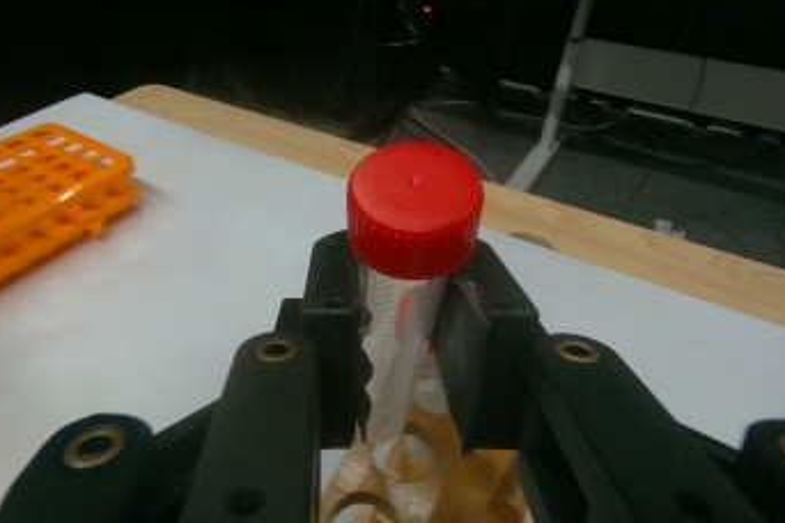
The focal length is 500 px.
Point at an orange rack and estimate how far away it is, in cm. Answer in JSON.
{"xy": [42, 193], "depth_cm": 36.6}
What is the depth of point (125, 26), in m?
1.33
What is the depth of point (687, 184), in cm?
157.8
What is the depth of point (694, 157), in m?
1.70
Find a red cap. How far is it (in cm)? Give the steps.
Pixel: (414, 182)
Edge pixels: (415, 143), (415, 278)
Size in pixels = 278 - 143 = 135 px
Physical size ≈ 2.2 cm
Depth = focal length × physical size / size in pixels = 500 × 2.2 / 135 = 8.1 cm
